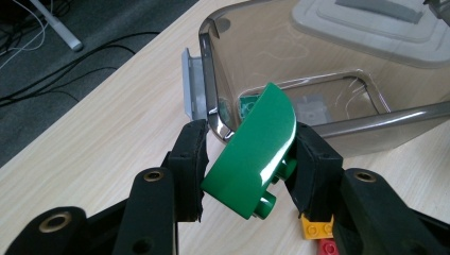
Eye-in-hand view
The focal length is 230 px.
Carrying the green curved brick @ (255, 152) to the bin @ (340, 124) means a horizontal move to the right in the frame.
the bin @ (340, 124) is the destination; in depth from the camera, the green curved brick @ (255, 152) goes farther
